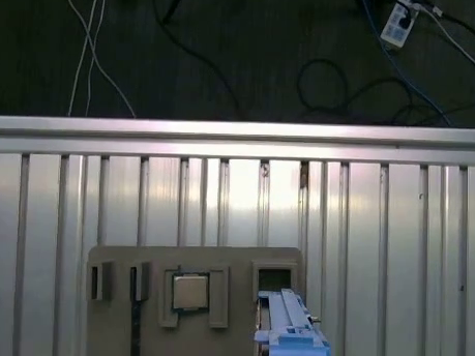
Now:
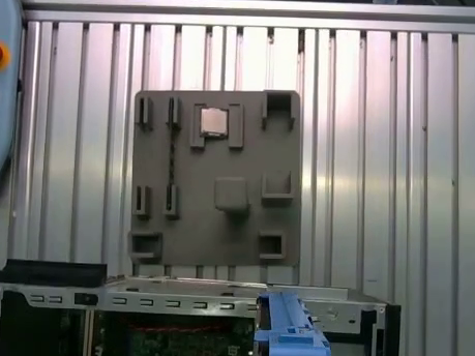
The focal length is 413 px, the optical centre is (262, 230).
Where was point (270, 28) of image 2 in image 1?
[264, 159]
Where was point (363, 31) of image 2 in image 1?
[384, 163]
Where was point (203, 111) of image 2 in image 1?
[176, 279]
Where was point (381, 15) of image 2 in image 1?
[407, 141]
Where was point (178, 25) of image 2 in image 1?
[144, 156]
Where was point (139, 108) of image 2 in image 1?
[91, 277]
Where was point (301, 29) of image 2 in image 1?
[304, 161]
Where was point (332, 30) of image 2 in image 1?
[344, 162]
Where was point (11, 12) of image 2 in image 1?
out of view
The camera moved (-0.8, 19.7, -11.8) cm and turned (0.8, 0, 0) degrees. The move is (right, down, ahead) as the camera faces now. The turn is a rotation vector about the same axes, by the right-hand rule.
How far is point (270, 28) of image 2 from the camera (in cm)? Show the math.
In image 1: (264, 159)
Lens distortion: small
With the camera's turn undone = (264, 159) rotated by (-0.8, 0, 0) degrees = (264, 165)
Disparity in y = 165 - 28 = 137 px
Pixels from centre = 165 - 230 = -65 px
Depth = (focal length * move down - pixels from centre * move ahead) / disparity = (413 * 19.7 - (-65) * (-11.8)) / 137 = (8136.1 - 767) / 137 = 7369.1 / 137 = 53.8 cm
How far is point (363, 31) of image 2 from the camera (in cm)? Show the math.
In image 1: (384, 163)
Lens distortion: small
With the camera's turn undone = (384, 163) rotated by (-0.8, 0, 0) degrees = (384, 169)
Disparity in y = 169 - 31 = 138 px
Pixels from centre = 169 - 230 = -61 px
Depth = (focal length * move down - pixels from centre * move ahead) / disparity = (413 * 19.7 - (-61) * (-11.8)) / 138 = (8136.1 - 719.8) / 138 = 7416.3 / 138 = 53.7 cm
